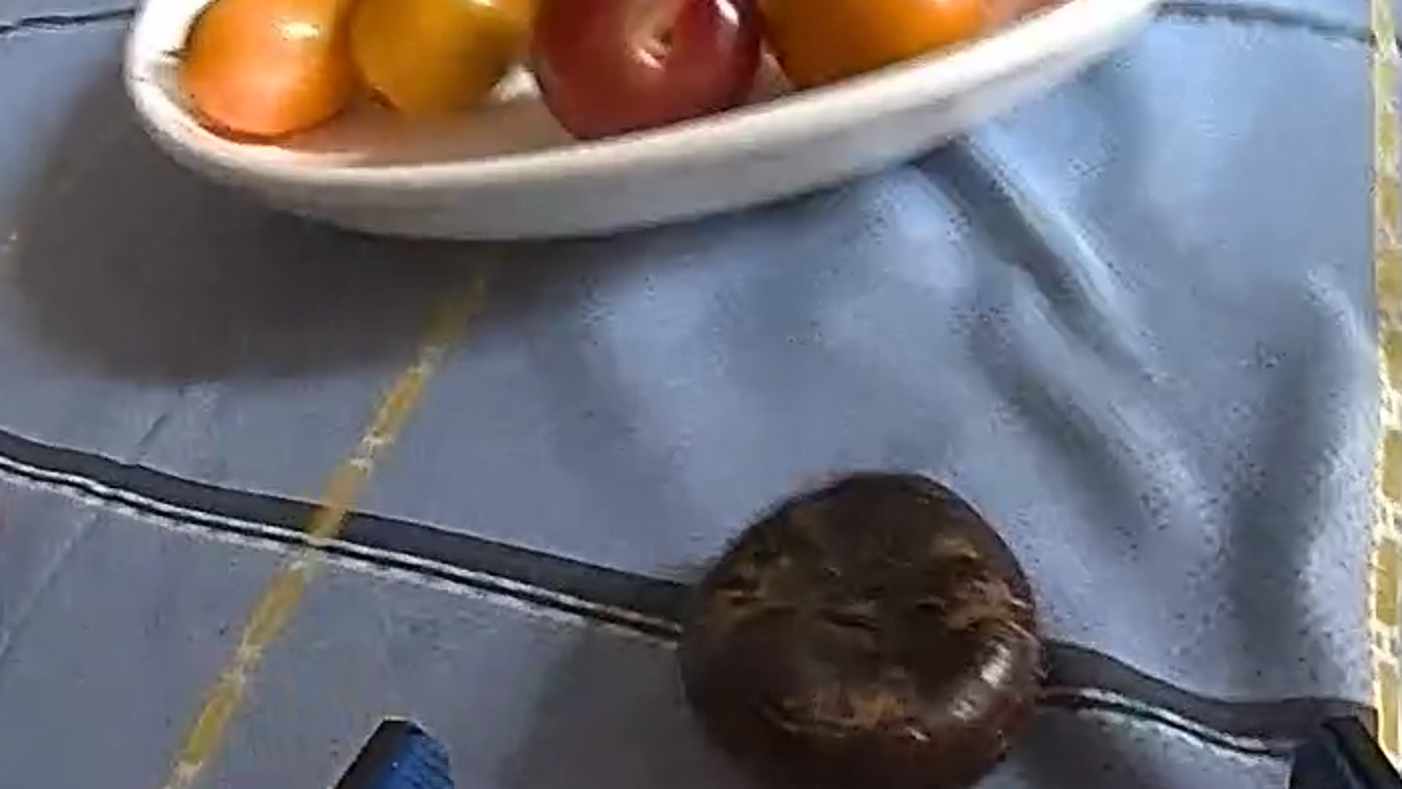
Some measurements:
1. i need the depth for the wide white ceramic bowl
Depth: 17.0 cm.
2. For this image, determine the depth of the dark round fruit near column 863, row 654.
Roughly 13.0 cm from the viewpoint.
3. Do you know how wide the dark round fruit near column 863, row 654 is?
Just about 3.9 cm.
